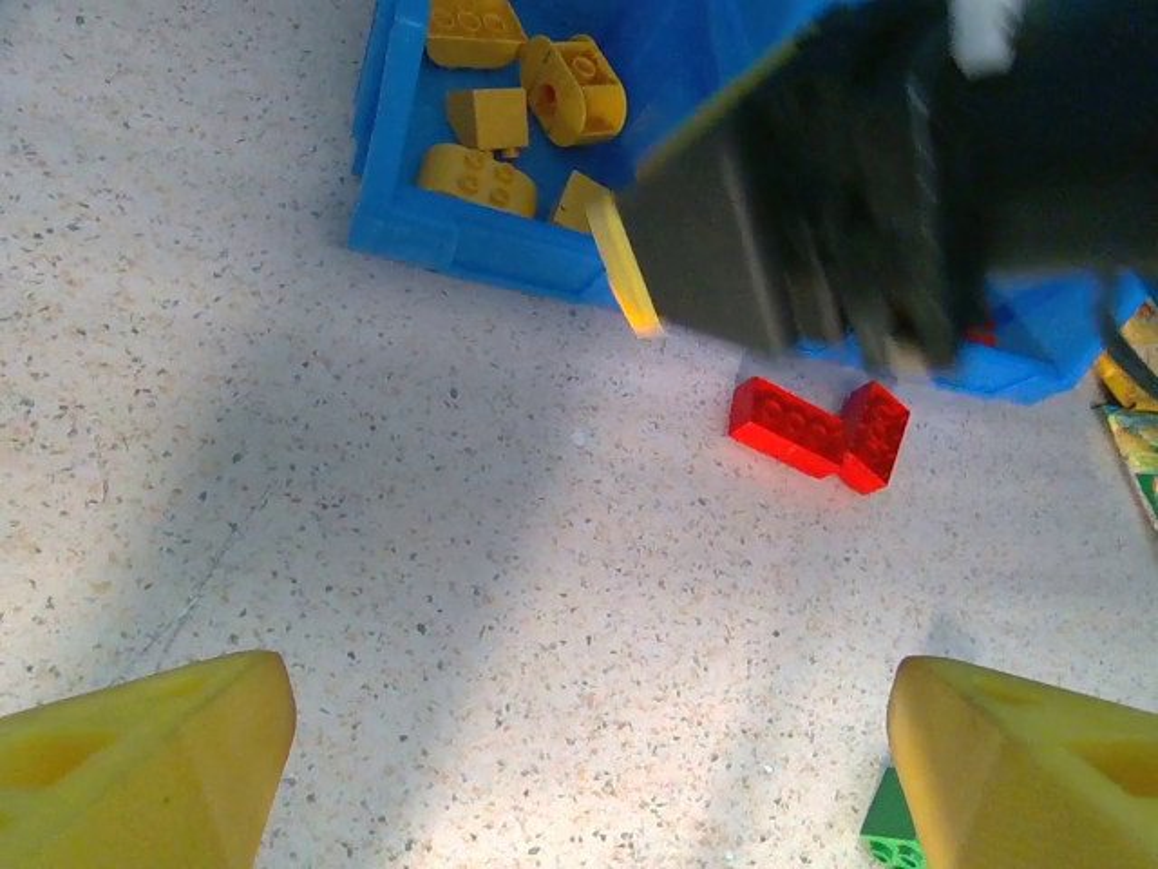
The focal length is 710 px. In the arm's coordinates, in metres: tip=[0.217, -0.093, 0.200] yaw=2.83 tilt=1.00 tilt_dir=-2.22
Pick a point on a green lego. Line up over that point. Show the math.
Green lego: pixel (887, 833)
Going straight down, the gripper lands at: (343, 737)
Gap right in the image ≈ 0.243 m
Gap up in the image ≈ -0.035 m
Image right, in the arm's axes = (cos(yaw), sin(yaw)) = (cos(2.83), sin(2.83)) = (-0.952, 0.307)
Image up, in the arm's axes = (-sin(yaw), cos(yaw)) = (-0.307, -0.952)
Move = gap right · image right + gap up · image up = 0.243 · (-0.952, 0.307) + (-0.035) · (-0.307, -0.952) = (-0.221, 0.108) m
Target = tip + move = (0.217, -0.093) + (-0.221, 0.108) = (-0.004, 0.015) m
Distance to move = √((-0.221)² + 0.108²) = 0.246 m
Lined up before moving (within 0.02 m)? 0.246 ≥ 0.02, so no
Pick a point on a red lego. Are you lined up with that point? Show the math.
Red lego: pixel (778, 424)
Going straight down, the gripper lands at: (343, 737)
Gap right in the image ≈ 0.198 m
Gap up in the image ≈ 0.158 m
Image right, in the arm's axes = (cos(yaw), sin(yaw)) = (cos(2.83), sin(2.83)) = (-0.952, 0.307)
Image up, in the arm's axes = (-sin(yaw), cos(yaw)) = (-0.307, -0.952)
Move = gap right · image right + gap up · image up = 0.198 · (-0.952, 0.307) + 0.158 · (-0.307, -0.952) = (-0.237, -0.090) m
Target = tip + move = (0.217, -0.093) + (-0.237, -0.090) = (-0.020, -0.183) m
Distance to move = √((-0.237)² + (-0.090)²) = 0.254 m
Lined up (within 0.02 m)? 0.254 ≥ 0.02, so no
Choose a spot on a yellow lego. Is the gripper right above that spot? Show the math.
Yellow lego: pixel (576, 98)
Going straight down, the gripper lands at: (343, 737)
Gap right in the image ≈ 0.067 m
Gap up in the image ≈ 0.314 m
Image right, in the arm's axes = (cos(yaw), sin(yaw)) = (cos(2.83), sin(2.83)) = (-0.952, 0.307)
Image up, in the arm's axes = (-sin(yaw), cos(yaw)) = (-0.307, -0.952)
Move = gap right · image right + gap up · image up = 0.067 · (-0.952, 0.307) + 0.314 · (-0.307, -0.952) = (-0.160, -0.278) m
Target = tip + move = (0.217, -0.093) + (-0.160, -0.278) = (0.057, -0.371) m
Distance to move = √((-0.160)² + (-0.278)²) = 0.321 m
Lined up (within 0.02 m)? 0.321 ≥ 0.02, so no
